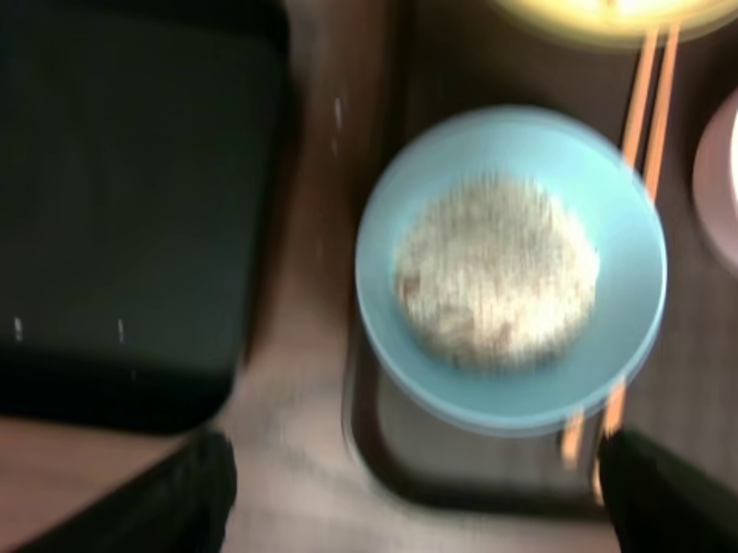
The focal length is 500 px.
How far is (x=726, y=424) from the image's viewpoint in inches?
8.89

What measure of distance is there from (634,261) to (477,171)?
8.1 cm

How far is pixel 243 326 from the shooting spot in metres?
0.237

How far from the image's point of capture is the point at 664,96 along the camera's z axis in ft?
0.762

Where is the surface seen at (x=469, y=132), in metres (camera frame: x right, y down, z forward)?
(0.042, -0.060, 0.206)

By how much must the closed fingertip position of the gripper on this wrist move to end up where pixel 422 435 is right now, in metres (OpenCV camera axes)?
(0.017, 0.041, 0.138)

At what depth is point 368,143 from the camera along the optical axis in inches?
9.43

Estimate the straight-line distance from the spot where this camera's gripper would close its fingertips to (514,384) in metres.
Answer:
0.133

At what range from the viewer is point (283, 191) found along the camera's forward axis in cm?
24.1

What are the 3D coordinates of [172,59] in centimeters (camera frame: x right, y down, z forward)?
(-9.1, -10.2, 24.2)

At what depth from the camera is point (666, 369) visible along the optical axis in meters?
0.228

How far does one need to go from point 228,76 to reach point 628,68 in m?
0.194

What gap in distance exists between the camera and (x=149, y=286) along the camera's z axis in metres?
0.239

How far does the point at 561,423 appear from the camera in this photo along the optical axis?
22.9cm

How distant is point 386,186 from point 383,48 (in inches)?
3.44

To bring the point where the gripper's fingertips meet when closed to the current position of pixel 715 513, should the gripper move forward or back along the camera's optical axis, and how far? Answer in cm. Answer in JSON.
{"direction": "back", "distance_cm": 3.7}

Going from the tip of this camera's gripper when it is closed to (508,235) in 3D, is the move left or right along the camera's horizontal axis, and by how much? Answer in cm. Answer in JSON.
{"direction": "right", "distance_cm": 5.7}

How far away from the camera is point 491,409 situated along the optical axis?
0.653ft

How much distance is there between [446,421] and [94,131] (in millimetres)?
212

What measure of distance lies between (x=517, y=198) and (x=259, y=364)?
144 millimetres

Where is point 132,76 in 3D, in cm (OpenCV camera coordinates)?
(-10.9, -9.4, 24.2)

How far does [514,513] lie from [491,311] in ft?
0.320
